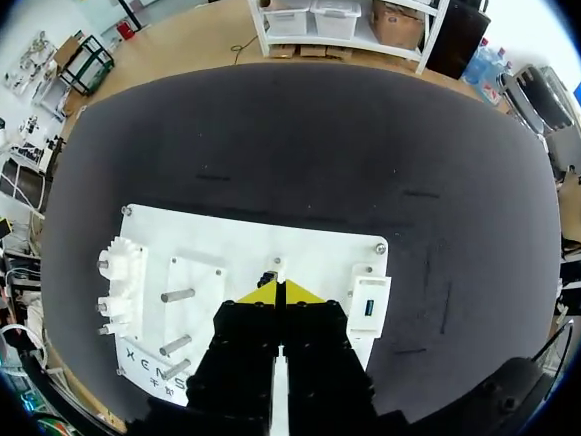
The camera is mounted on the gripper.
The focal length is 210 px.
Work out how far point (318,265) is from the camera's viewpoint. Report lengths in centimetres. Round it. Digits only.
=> 17
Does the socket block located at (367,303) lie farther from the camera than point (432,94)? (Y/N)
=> N
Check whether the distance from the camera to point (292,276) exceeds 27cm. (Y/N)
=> N
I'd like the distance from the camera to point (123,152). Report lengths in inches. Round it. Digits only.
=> 9
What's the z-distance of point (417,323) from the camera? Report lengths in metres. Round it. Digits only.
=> 0.16
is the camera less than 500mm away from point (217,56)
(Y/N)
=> N
